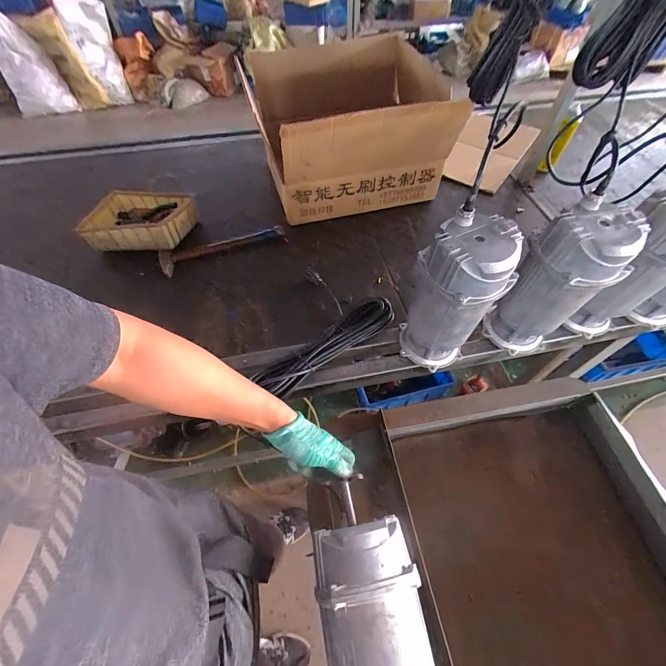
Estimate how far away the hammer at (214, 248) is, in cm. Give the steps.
Edge pixels: (159, 265), (285, 237)
Physical size parallel to the image plane: about 35.2 cm
Size in the image = sqrt((285 - 159)^2 + (265 - 237)^2) = 129 px
Focal length: about 330 px
Depth = focal length * physical size / size in the image = 330 * 35.2 / 129 = 90.0 cm
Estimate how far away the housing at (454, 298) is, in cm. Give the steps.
Edge pixels: (511, 219), (404, 356)
Physical size parallel to the image plane: about 30.5 cm
Size in the image = sqrt((511 - 404)^2 + (356 - 219)^2) = 174 px
Depth = focal length * physical size / size in the image = 330 * 30.5 / 174 = 57.8 cm
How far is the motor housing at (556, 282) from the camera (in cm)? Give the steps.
Edge pixels: (484, 336), (642, 214)
Physical size parallel to the image plane: about 36.0 cm
Size in the image = sqrt((642 - 484)^2 + (336 - 214)^2) = 200 px
Depth = focal length * physical size / size in the image = 330 * 36.0 / 200 = 59.4 cm
